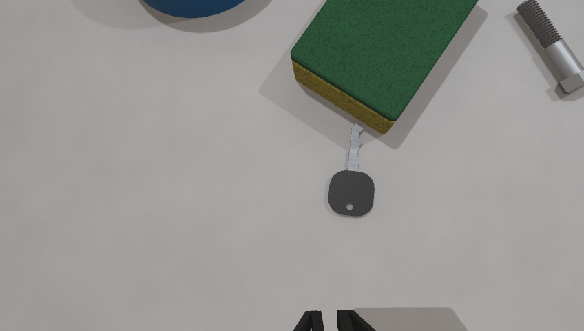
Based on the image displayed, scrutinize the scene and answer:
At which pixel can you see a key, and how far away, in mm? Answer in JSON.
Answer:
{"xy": [352, 183], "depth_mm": 189}

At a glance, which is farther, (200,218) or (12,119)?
(12,119)

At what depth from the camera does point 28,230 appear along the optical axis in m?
0.207

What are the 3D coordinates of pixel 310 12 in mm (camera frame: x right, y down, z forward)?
(12, -99, 211)

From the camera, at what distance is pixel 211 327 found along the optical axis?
0.188 metres

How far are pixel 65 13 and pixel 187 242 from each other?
0.604 feet

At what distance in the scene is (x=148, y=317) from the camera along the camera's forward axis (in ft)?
0.630

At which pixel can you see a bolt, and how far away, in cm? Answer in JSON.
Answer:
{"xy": [553, 46], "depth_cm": 18.2}

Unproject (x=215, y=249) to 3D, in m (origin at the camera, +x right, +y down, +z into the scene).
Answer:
(-0.046, 0.051, 0.194)

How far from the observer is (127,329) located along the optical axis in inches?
7.56

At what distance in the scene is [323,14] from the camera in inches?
6.83

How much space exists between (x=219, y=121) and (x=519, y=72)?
0.604 ft

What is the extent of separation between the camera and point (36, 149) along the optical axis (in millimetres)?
215

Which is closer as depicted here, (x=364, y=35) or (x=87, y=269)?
(x=364, y=35)

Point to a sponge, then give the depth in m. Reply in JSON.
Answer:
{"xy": [375, 53], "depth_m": 0.168}

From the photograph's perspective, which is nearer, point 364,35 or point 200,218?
point 364,35

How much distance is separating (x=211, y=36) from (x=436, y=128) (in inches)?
6.10

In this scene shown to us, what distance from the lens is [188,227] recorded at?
19.8 cm

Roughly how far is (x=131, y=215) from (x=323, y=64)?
14.7 centimetres

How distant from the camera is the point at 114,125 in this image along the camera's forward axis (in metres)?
0.212
